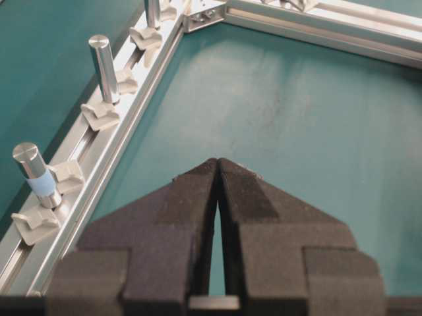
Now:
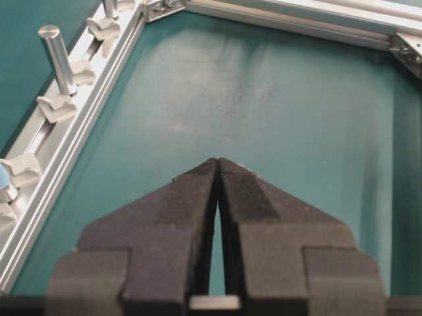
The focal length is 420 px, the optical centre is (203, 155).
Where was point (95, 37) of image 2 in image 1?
[137, 47]
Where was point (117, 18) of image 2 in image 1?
[158, 28]
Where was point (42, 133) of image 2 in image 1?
[84, 141]
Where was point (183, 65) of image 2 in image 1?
[221, 77]
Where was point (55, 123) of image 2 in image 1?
[98, 131]
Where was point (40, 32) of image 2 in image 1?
[90, 42]
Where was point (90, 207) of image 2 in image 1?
hidden
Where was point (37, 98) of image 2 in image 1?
[81, 105]
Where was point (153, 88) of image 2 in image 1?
[192, 99]
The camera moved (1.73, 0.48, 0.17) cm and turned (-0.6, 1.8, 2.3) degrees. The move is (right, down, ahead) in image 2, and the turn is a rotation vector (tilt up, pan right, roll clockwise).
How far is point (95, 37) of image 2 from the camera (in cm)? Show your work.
In image 1: (137, 47)
Lens distortion: small
With the camera's turn undone = (137, 47) rotated by (0.6, -1.8, -2.3) degrees = (119, 45)
Disparity in x = 119 − 95 = 24 px
Pixels from centre = 119 − 203 = -84 px
Depth = (focal length × move right − pixels from centre × move ahead) / disparity = (420 × 1.73 − (-84) × 0.17) / 24 = (726.6 − (-14.28)) / 24 = 740.88 / 24 = 30.9 cm
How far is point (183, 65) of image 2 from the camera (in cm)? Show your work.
In image 1: (221, 77)
Lens distortion: small
With the camera's turn undone = (221, 77) rotated by (0.6, -1.8, -2.3) degrees = (205, 72)
Disparity in x = 205 − 183 = 22 px
Pixels from centre = 205 − 203 = 2 px
Depth = (focal length × move right − pixels from centre × move ahead) / disparity = (420 × 1.73 − 2 × 0.17) / 22 = (726.6 − 0.34) / 22 = 726.26 / 22 = 33.0 cm
